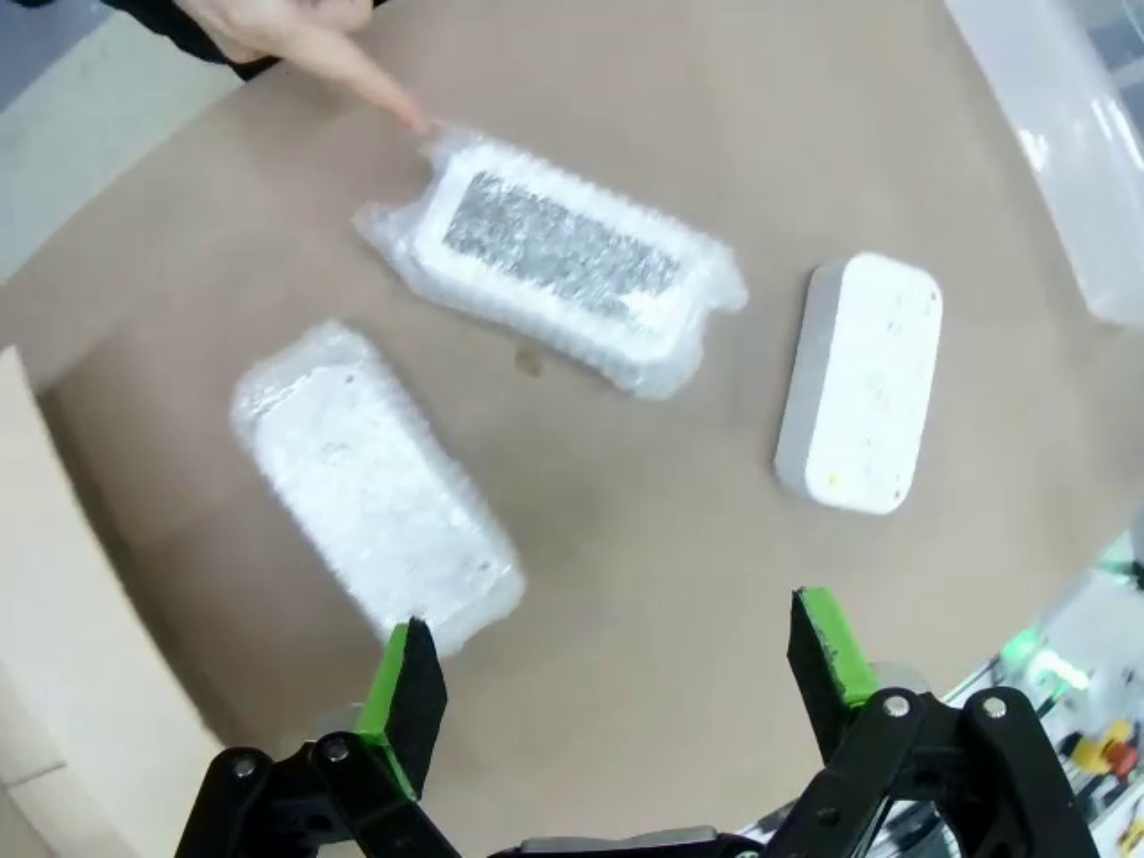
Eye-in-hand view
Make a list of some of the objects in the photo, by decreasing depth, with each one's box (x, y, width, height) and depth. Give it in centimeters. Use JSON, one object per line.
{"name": "white plastic box", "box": [774, 252, 168, 263], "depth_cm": 32.0}
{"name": "bubble-wrapped white box", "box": [232, 322, 292, 334], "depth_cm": 29.6}
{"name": "bubble-wrapped white box", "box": [356, 130, 391, 269], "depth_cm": 29.5}
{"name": "cardboard box", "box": [0, 349, 220, 509], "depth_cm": 24.1}

